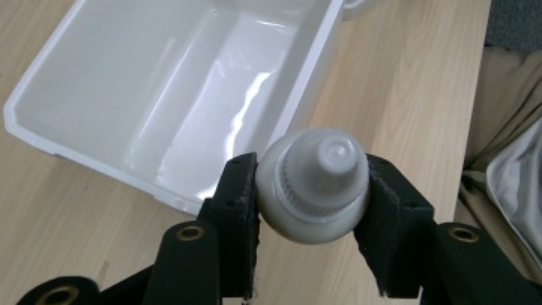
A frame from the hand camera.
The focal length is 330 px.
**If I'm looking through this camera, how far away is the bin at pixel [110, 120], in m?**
0.301 m

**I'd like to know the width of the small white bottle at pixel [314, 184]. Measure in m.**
0.030 m

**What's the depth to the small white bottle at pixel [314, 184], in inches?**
3.1 in

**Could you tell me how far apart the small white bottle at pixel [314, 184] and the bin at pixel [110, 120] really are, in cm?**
27.9 cm

